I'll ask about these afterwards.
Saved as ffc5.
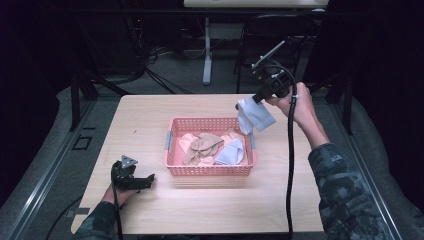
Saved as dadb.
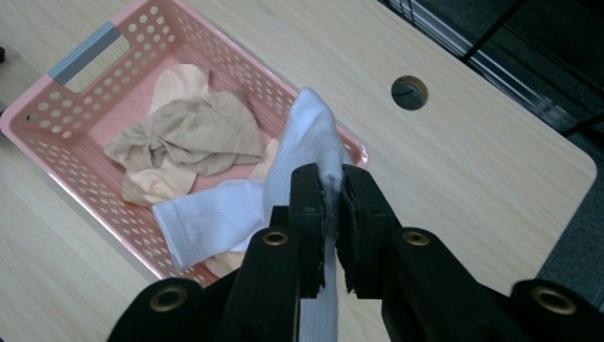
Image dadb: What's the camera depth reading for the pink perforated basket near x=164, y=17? Roughly 13.8 inches.
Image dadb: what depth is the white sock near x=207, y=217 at Roughly 12.9 inches.
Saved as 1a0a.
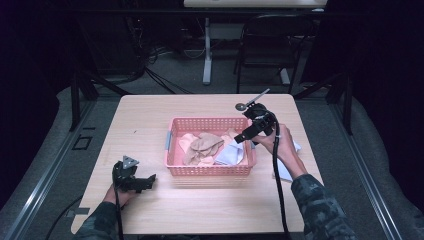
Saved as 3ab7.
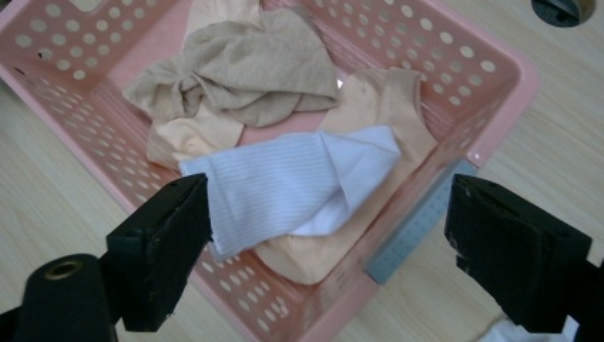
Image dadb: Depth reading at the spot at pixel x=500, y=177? Roughly 15.2 inches.
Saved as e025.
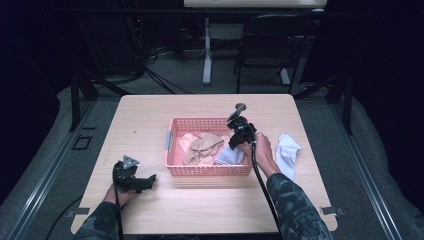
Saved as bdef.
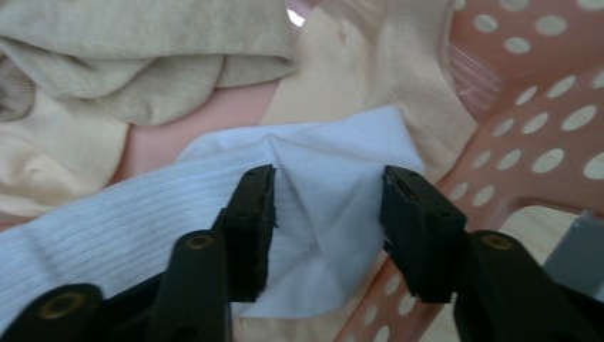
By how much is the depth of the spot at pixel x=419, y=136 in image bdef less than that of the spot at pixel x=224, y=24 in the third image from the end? 4.4 inches.
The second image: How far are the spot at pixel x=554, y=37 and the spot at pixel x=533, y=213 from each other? Roughly 46.7 inches.
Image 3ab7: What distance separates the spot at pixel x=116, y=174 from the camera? Roughly 7.6 inches.
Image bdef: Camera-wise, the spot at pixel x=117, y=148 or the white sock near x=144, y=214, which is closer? The white sock near x=144, y=214.
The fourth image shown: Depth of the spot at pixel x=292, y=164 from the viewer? Roughly 8.8 inches.
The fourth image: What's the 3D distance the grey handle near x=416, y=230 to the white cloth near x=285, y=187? Roughly 3.9 inches.
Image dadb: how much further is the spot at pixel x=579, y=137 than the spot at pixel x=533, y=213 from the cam Roughly 27.7 inches.
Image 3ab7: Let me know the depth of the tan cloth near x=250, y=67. Roughly 9.5 inches.
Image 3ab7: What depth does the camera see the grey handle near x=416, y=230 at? Roughly 6.2 inches.
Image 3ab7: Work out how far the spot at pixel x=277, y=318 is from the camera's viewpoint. Roughly 7.4 inches.
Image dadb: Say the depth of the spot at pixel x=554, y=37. Roughly 46.2 inches.
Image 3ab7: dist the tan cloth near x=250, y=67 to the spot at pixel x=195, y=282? Roughly 6.3 inches.
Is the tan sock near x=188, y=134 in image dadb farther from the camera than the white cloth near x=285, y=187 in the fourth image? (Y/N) Y.
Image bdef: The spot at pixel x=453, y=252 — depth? Roughly 2.8 inches.
